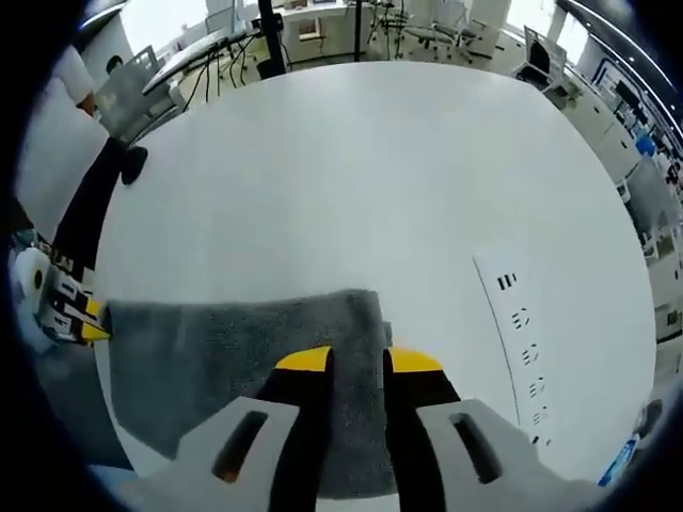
Q1. Identify whichever of the spot at pixel (378, 348) and the spot at pixel (336, 214) lies farther from the camera.
A1. the spot at pixel (336, 214)

Q2. How far would I have to move to get from the spot at pixel (323, 256) to the spot at pixel (336, 214) in a straight line in millimetres?
A2. 43 mm

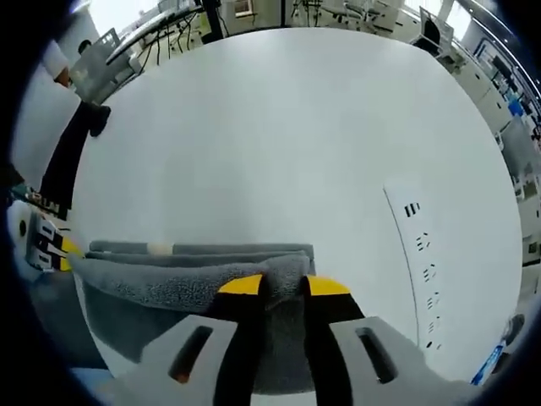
Q3. Identify whichever of the spot at pixel (261, 235) and the spot at pixel (206, 64) lies farther from the camera.
A3. the spot at pixel (206, 64)

Q4. How far would I have to move to get from the spot at pixel (223, 257) to the spot at pixel (261, 235) in a straight line in millimetres?
A4. 42 mm

